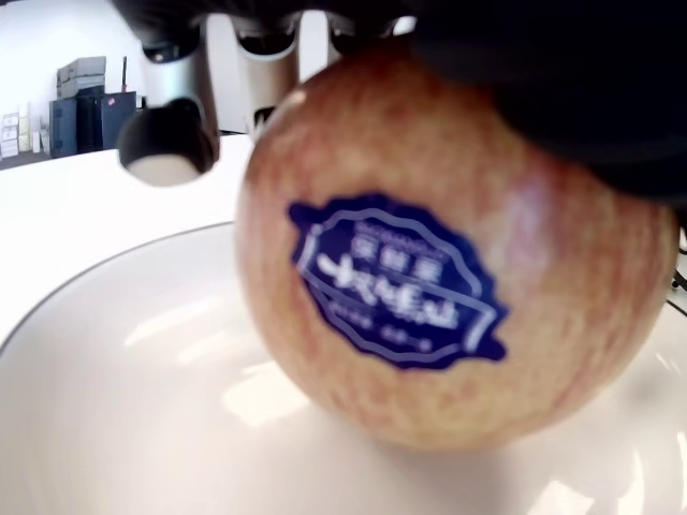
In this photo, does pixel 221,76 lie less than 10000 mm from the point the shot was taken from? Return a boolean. True
